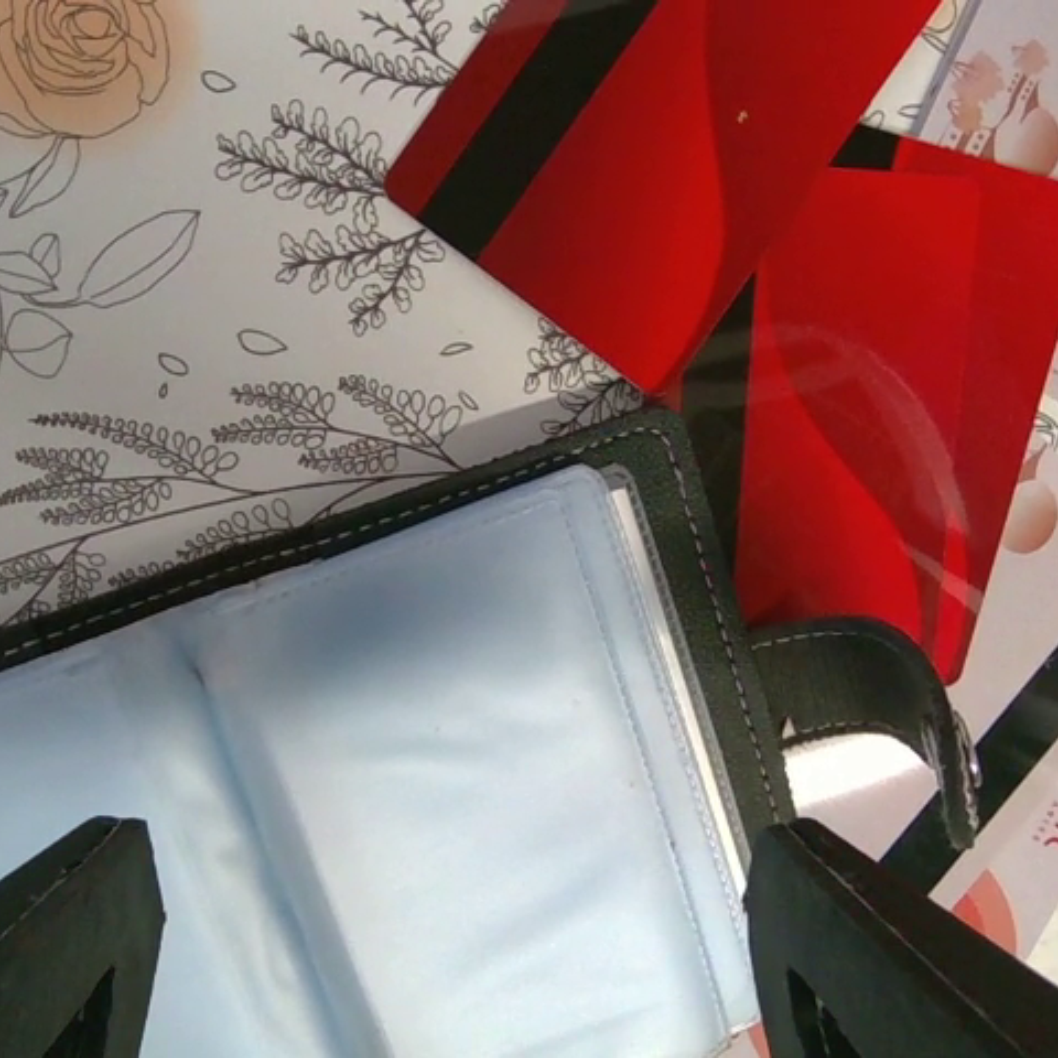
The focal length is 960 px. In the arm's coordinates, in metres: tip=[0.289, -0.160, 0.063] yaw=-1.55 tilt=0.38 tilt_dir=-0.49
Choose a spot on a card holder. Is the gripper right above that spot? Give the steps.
Card holder: at (452, 783)
Where the gripper would land: (401, 732)
Offset right in the picture ≈ 0.008 m
Offset up in the picture ≈ -0.008 m
Picture right, in the arm's axes = (cos(yaw), sin(yaw)) = (cos(-1.55), sin(-1.55)) = (0.021, -1.000)
Picture up, in the arm's axes = (-sin(yaw), cos(yaw)) = (1.000, 0.021)
Move = offset right × picture right + offset up × picture up = 0.008 × (0.021, -1.000) + (-0.008) × (1.000, 0.021) = (-0.008, -0.008) m
New position = tip + move = (0.289, -0.160) + (-0.008, -0.008) = (0.281, -0.168) m
Distance to move = √((-0.008)² + (-0.008)²) = 0.011 m
Lined up (within 0.02 m)? 0.011 < 0.02, so yes
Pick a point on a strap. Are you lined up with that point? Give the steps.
Strap: at (847, 677)
Where the gripper would land: (401, 732)
Offset right in the picture ≈ 0.073 m
Offset up in the picture ≈ 0.002 m
Picture right, in the arm's axes = (cos(yaw), sin(yaw)) = (cos(-1.55), sin(-1.55)) = (0.021, -1.000)
Picture up, in the arm's axes = (-sin(yaw), cos(yaw)) = (1.000, 0.021)
Move = offset right × picture right + offset up × picture up = 0.073 × (0.021, -1.000) + 0.002 × (1.000, 0.021) = (0.004, -0.073) m
New position = tip + move = (0.289, -0.160) + (0.004, -0.073) = (0.293, -0.233) m
Distance to move = √(0.004² + (-0.073)²) = 0.073 m
Lined up (within 0.02 m)? 0.073 ≥ 0.02, so no
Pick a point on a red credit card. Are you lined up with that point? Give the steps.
Red credit card: at (620, 148)
Where the gripper would land: (401, 732)
Offset right in the picture ≈ 0.036 m
Offset up in the picture ≈ 0.085 m
Picture right, in the arm's axes = (cos(yaw), sin(yaw)) = (cos(-1.55), sin(-1.55)) = (0.021, -1.000)
Picture up, in the arm's axes = (-sin(yaw), cos(yaw)) = (1.000, 0.021)
Move = offset right × picture right + offset up × picture up = 0.036 × (0.021, -1.000) + 0.085 × (1.000, 0.021) = (0.086, -0.034) m
New position = tip + move = (0.289, -0.160) + (0.086, -0.034) = (0.375, -0.194) m
Distance to move = √(0.086² + (-0.034)²) = 0.092 m
Lined up (within 0.02 m)? 0.092 ≥ 0.02, so no
